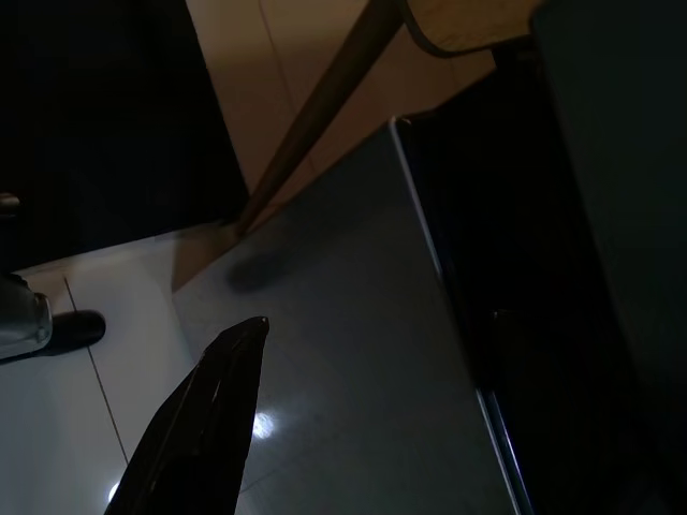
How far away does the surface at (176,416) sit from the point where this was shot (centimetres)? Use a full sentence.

The scene depth at the surface at (176,416) is 7.3 cm.

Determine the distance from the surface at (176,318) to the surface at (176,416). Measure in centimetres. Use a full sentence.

The direct distance between the surface at (176,318) and the surface at (176,416) works out to 66.5 cm.

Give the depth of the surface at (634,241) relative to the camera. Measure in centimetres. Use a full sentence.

Measured from the camera, the surface at (634,241) is 6.9 cm away.

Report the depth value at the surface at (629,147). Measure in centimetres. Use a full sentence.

The camera's distance to the surface at (629,147) comes out to 6.9 cm.

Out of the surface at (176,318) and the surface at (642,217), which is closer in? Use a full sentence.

Weighing the surface at (176,318) against the surface at (642,217) for camera distance, the nearer is the surface at (642,217).

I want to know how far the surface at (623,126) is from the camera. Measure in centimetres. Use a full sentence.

From the viewpoint of this photo, the surface at (623,126) is 6.8 cm away.

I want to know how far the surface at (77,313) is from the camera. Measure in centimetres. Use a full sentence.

The surface at (77,313) is at a depth of 62.8 cm.

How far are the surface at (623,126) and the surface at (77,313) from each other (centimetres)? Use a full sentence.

As the crow flies, the surface at (623,126) to the surface at (77,313) is 71.8 cm.

